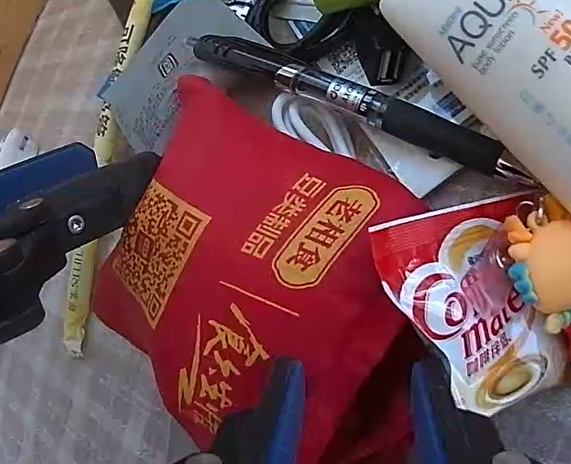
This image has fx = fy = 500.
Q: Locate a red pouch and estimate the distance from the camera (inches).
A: x=236, y=268, 5 inches
